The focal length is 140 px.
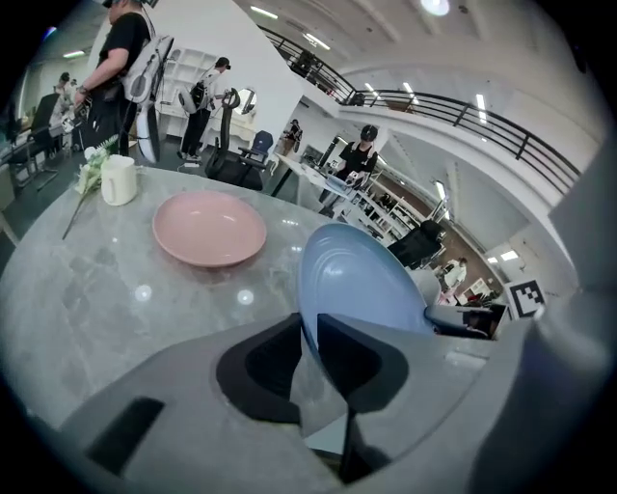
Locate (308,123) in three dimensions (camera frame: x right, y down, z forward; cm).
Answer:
(-0.7, -460.2, 470.9)

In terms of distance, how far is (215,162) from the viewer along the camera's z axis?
1.074 metres

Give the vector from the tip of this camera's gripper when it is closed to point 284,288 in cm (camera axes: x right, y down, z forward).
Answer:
(-5.8, 4.7, 19.1)

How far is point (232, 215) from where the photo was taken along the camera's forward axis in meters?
0.361

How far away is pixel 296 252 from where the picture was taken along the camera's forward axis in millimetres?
410

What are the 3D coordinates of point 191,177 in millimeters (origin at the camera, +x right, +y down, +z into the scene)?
(-400, -222, 395)

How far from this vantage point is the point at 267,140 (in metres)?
2.812

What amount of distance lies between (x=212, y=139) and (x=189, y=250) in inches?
136.75

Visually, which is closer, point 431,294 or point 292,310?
point 292,310

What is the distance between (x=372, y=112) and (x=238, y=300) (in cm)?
468.3

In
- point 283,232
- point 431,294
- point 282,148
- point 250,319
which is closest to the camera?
point 250,319

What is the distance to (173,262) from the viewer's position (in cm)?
20.2

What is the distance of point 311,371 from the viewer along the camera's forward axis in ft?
0.649

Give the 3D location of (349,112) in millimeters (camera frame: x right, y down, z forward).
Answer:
(1321, -4154, 3654)

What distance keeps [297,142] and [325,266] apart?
5705mm

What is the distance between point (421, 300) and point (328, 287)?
0.154 meters

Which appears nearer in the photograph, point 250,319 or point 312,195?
point 250,319

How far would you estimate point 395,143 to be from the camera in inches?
135.90

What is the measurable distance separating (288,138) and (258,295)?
18.556 feet

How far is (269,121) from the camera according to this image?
262.4cm

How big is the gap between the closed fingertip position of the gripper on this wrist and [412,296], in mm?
158

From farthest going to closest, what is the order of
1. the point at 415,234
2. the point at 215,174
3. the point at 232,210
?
the point at 415,234 → the point at 215,174 → the point at 232,210

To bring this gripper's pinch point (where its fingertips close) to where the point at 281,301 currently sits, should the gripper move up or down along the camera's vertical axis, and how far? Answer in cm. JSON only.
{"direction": "down", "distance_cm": 6.5}

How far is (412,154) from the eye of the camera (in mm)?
3356

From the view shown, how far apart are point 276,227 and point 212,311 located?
0.302 m

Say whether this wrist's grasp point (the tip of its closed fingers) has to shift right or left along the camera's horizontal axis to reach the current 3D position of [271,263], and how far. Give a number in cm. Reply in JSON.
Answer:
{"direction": "left", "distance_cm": 9.4}

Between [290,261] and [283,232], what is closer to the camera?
[290,261]
